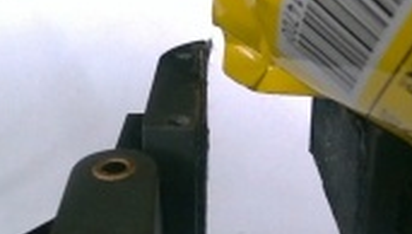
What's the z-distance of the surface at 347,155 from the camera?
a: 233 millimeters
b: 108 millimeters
b
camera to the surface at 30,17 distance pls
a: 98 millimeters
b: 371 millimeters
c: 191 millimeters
b
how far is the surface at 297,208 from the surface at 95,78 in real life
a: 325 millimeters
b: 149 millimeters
b
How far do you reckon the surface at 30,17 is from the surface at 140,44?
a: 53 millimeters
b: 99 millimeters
b
